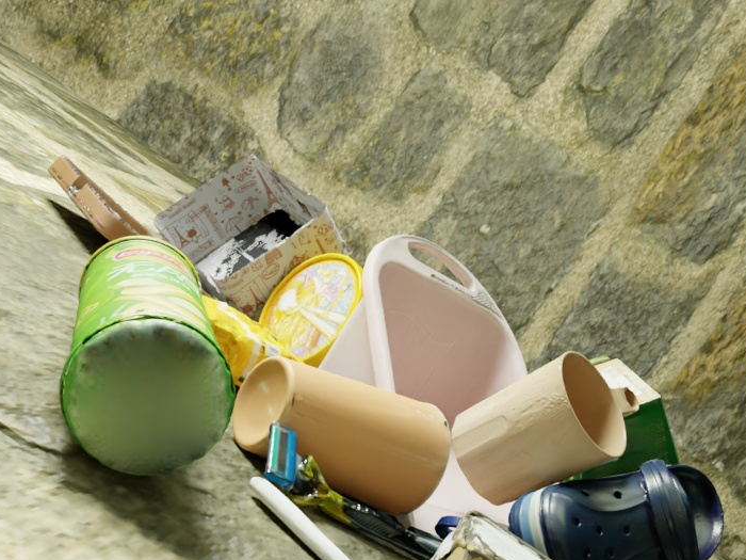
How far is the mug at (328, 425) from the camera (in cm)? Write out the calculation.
Opposite edges: (235, 400), (445, 470)
Real size ≈ 13.8 cm
Apparent size = sqrt((445 - 235)^2 + (470 - 400)^2) = 221 px
Focal length ≈ 980 px
Depth = focal length * real size / apparent size = 980 * 13.8 / 221 = 61.2 cm
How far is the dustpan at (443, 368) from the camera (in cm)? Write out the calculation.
Opposite edges: (364, 260), (508, 508)
Real size ≈ 23.0 cm
Apparent size = sqrt((508 - 364)^2 + (508 - 260)^2) = 287 px
Depth = focal length * real size / apparent size = 980 * 23.0 / 287 = 78.5 cm
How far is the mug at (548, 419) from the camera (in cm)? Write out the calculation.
Opposite edges: (463, 474), (612, 389)
Real size ≈ 13.0 cm
Apparent size = sqrt((612 - 463)^2 + (474 - 389)^2) = 172 px
Depth = focal length * real size / apparent size = 980 * 13.0 / 172 = 74.1 cm
